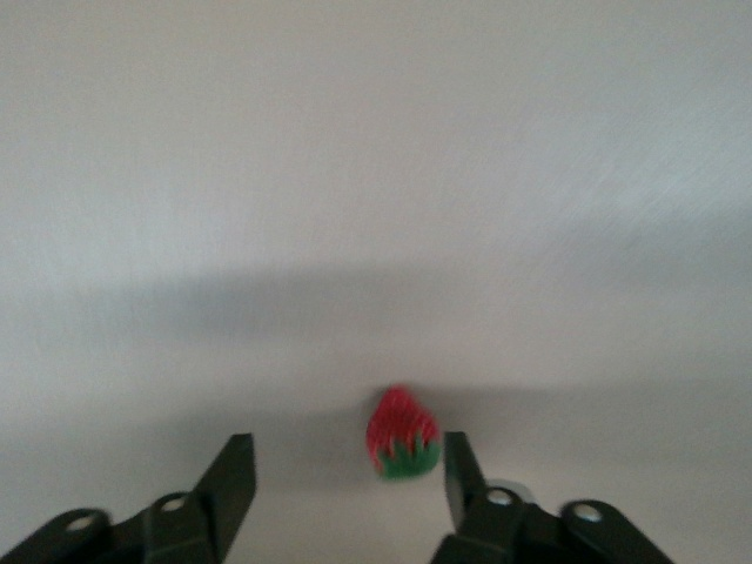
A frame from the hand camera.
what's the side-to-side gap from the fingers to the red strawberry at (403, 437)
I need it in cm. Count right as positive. 2.1
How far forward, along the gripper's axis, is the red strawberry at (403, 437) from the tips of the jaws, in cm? 1.7
